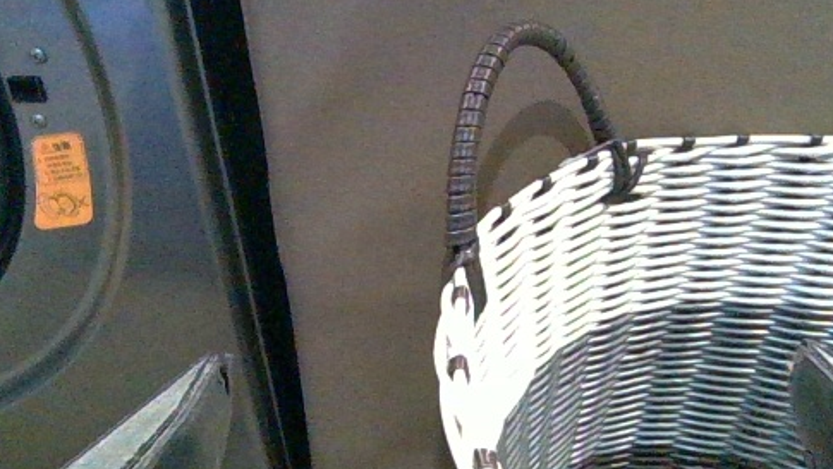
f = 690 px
Planning a pinch grasp on the orange sticker at pixel <64, 186>: how wide is it?
A) 34 mm B) 23 mm
A) 34 mm
Give the depth of the orange sticker at pixel <64, 186> relative to the camera.
A) 200 mm B) 413 mm C) 96 mm
B) 413 mm
Now find how far the orange sticker at pixel <64, 186> is from the woven wicker basket at pixel <629, 310>.
A) 783 mm B) 363 mm
B) 363 mm
Say which is more distant from the camera: the dark handle at pixel <517, 35> or the woven wicker basket at pixel <629, 310>.
A) the woven wicker basket B) the dark handle
A) the woven wicker basket
